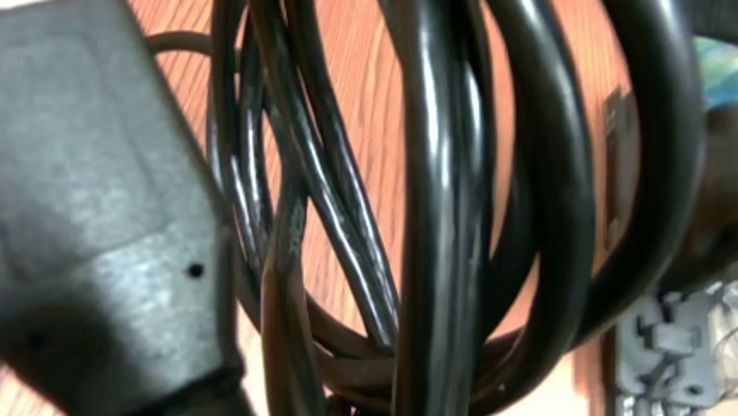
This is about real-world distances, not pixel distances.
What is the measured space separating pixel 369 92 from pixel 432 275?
385 millimetres

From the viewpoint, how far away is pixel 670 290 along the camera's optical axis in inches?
13.56

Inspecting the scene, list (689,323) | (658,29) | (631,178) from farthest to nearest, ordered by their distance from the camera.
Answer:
(631,178)
(689,323)
(658,29)

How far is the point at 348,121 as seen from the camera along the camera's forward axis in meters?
0.427

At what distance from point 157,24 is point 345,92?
0.505 feet

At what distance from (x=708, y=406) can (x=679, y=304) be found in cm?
6.7

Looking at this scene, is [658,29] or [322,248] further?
[322,248]

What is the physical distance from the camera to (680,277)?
0.314 m

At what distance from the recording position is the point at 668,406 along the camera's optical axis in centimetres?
34.4

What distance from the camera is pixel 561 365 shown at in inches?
14.36

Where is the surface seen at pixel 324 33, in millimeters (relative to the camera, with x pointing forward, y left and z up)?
(460, 35, 142)

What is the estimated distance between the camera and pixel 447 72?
0.219ft

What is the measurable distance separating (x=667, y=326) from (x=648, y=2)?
0.357 meters

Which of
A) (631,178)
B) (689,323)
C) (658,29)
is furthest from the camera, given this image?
(631,178)

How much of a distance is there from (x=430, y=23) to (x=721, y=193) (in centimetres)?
25.3

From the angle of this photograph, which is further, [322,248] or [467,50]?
[322,248]

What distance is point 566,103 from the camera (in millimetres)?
64

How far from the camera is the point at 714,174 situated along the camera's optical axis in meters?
0.264

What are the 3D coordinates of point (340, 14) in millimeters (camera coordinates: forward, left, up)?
(470, 23, 161)

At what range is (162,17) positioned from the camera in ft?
1.463

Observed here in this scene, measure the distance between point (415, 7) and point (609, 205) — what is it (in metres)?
0.377

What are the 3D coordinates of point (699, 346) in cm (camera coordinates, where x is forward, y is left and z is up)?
(35.4, -22.2, -9.3)

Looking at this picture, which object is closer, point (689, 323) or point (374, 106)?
point (689, 323)
